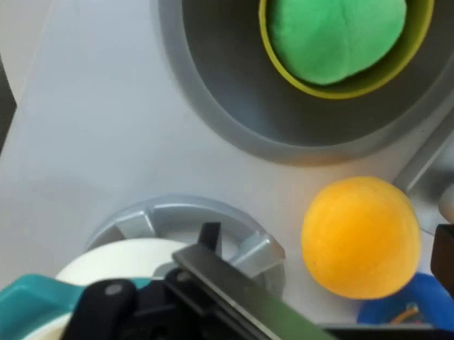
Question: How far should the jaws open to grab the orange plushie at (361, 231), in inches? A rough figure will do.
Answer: About 2 inches, judging by the image.

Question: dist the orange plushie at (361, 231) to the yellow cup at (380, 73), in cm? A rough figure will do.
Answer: My estimate is 8 centimetres.

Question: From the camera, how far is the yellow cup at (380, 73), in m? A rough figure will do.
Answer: Roughly 0.19 metres from the viewpoint.

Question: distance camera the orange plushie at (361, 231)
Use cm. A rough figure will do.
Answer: I'd estimate 19 centimetres.

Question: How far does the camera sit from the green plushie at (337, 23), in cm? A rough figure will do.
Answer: 16 centimetres or so.

